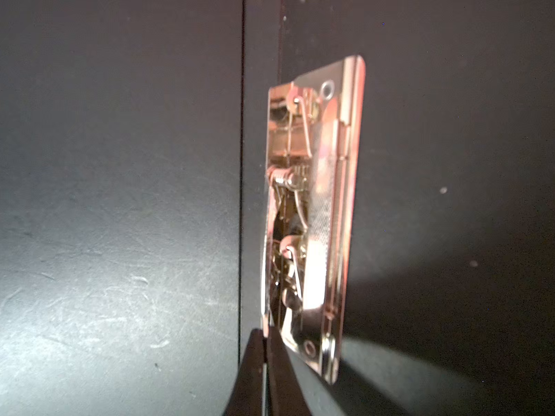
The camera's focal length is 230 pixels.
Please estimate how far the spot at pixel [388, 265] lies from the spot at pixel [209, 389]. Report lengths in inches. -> It's about 4.1 inches.
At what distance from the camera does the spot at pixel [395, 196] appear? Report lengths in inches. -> Roughly 2.9 inches.
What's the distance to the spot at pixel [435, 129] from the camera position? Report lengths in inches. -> Approximately 2.5 inches.
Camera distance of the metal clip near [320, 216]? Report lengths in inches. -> I'd say 3.7 inches.
